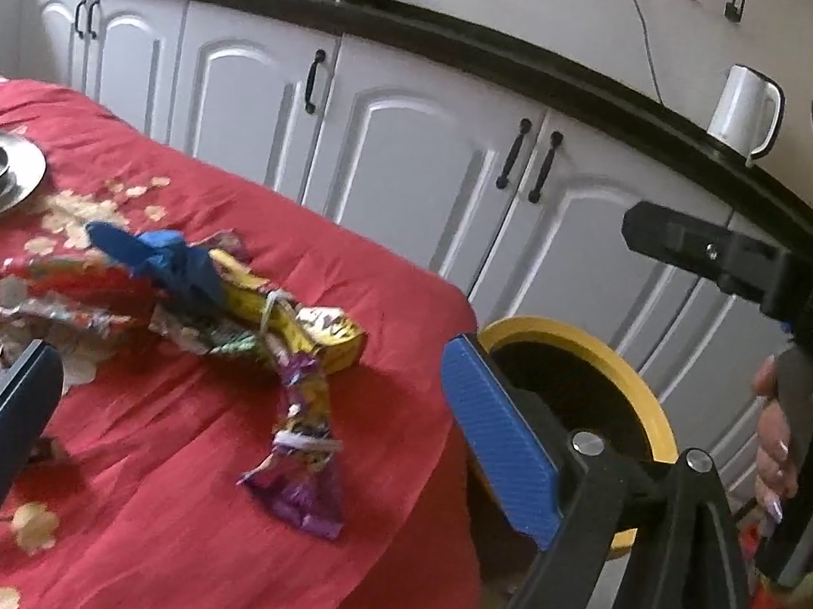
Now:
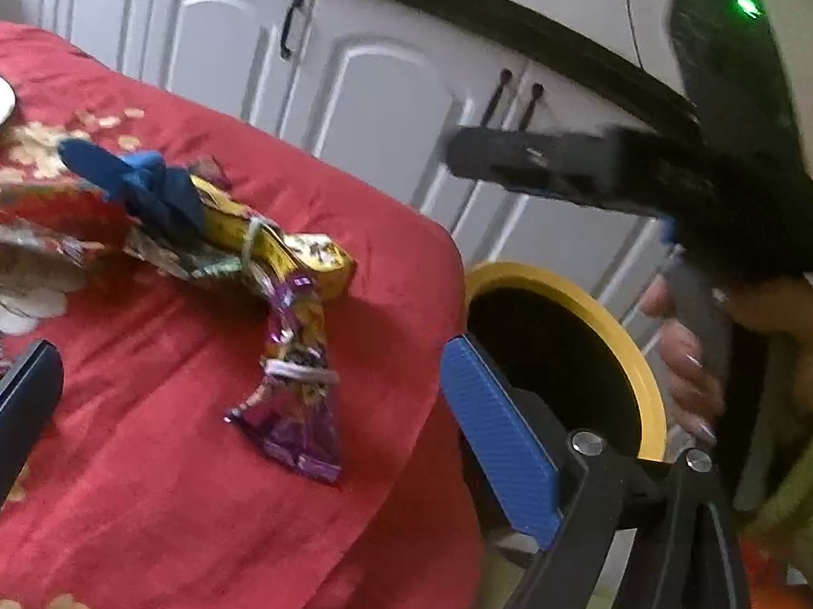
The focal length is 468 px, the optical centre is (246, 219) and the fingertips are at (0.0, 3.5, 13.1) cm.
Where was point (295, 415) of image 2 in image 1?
[302, 479]
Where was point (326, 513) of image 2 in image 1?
[327, 567]
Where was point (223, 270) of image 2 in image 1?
[238, 347]
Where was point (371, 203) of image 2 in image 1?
[387, 270]
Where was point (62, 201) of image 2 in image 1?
[91, 276]
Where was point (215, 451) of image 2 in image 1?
[227, 511]
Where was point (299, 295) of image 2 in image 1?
[306, 374]
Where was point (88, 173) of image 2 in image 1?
[114, 252]
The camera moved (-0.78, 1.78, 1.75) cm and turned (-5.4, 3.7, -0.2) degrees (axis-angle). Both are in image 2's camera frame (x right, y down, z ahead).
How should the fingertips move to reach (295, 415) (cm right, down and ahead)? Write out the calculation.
In image 1: (302, 479)
Lens distortion: too large to triangulate
Depth ≈ 16.6 cm
Right of the camera ≈ 1.9 cm
Down from the camera ≈ 7.5 cm
From the fingertips = (right, down, depth) − fingertips = (1.9, 7.5, 16.6) − (0.0, 3.5, 13.1) = (1.9, 4.0, 3.5) cm
If I closed now, would that point be between the fingertips? no
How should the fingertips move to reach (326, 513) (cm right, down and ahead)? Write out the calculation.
In image 1: (327, 567)
Lens distortion: too large to triangulate
Depth ≈ 14.9 cm
Right of the camera ≈ 3.0 cm
Down from the camera ≈ 11.1 cm
From the fingertips = (right, down, depth) − fingertips = (3.0, 11.1, 14.9) − (0.0, 3.5, 13.1) = (3.0, 7.6, 1.8) cm
If I closed now, would that point be between the fingertips? no
